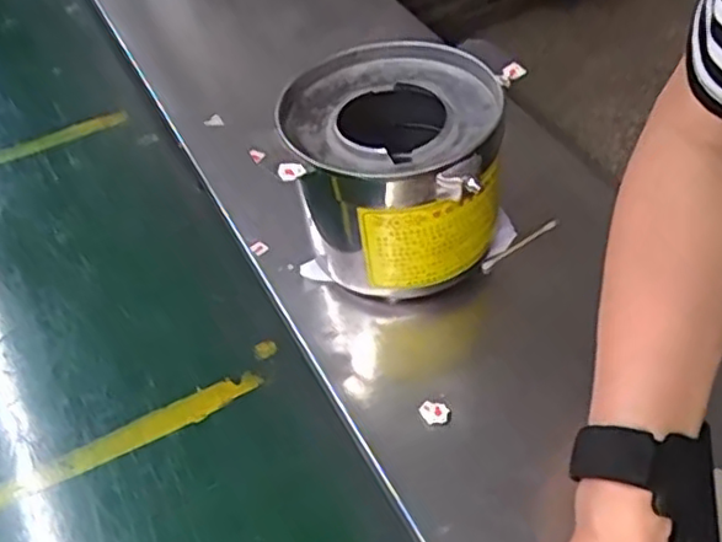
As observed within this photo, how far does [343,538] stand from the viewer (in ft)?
1.42

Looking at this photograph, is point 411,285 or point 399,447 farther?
point 411,285

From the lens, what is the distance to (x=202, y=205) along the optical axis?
657 millimetres

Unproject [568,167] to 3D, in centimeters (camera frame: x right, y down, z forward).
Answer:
(15.3, -7.6, 55.2)

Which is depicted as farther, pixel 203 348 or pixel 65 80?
pixel 65 80

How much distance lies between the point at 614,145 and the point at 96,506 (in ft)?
4.95

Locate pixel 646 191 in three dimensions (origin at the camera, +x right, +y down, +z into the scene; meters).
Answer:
(0.129, -0.036, 0.338)

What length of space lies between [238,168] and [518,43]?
73.9cm

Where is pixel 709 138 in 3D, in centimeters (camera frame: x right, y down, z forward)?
(14.9, -5.7, 32.0)

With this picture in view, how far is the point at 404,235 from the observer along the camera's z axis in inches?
18.10

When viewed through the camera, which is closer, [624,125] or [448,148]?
[448,148]

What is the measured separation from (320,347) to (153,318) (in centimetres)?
13.7

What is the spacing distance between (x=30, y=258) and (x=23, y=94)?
23.0cm

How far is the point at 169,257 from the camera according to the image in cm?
59.9

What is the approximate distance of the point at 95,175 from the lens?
0.68 metres

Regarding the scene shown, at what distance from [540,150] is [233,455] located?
0.31 metres

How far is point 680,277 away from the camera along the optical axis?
0.33 m

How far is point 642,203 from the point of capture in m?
0.34

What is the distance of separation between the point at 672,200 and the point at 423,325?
223 mm

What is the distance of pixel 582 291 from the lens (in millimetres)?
539

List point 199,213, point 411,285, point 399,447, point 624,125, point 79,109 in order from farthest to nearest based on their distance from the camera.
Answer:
point 624,125 → point 79,109 → point 199,213 → point 411,285 → point 399,447

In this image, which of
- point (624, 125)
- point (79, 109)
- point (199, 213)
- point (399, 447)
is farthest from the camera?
point (624, 125)

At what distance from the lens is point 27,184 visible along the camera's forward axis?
67.8 centimetres
